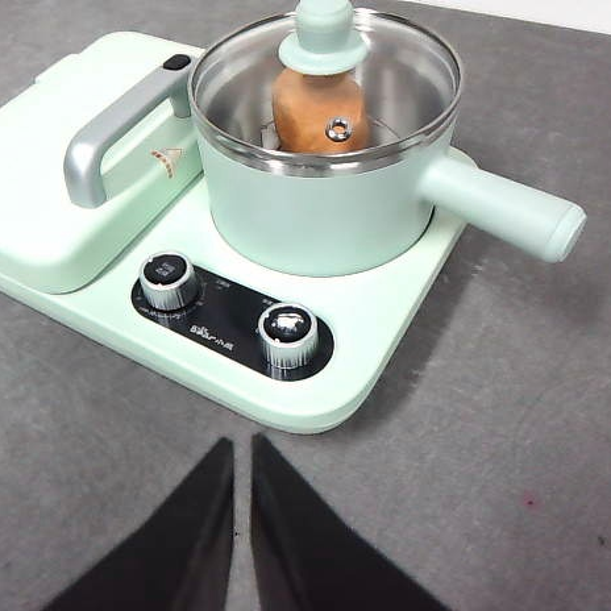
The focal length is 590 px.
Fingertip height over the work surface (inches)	8.7
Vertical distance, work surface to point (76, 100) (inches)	3.5
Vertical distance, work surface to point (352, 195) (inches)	4.7
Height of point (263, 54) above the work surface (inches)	5.5
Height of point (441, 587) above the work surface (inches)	0.0
